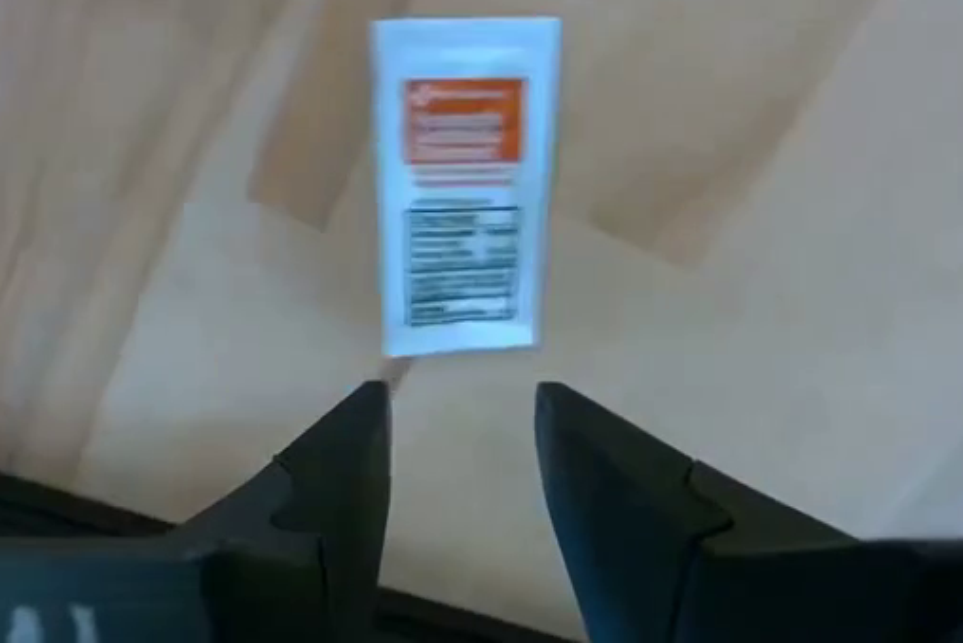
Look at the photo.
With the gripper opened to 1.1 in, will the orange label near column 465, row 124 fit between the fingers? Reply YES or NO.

YES

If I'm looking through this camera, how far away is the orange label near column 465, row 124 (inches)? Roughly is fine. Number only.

4

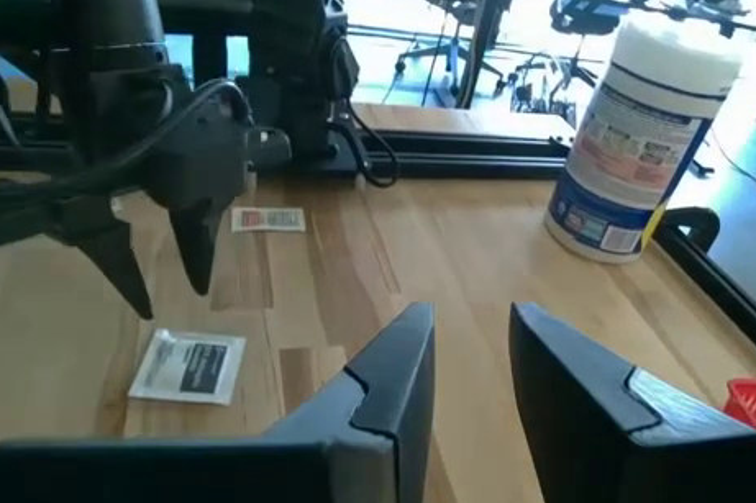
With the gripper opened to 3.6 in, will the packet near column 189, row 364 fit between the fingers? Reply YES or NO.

YES

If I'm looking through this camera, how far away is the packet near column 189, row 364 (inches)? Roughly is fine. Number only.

13

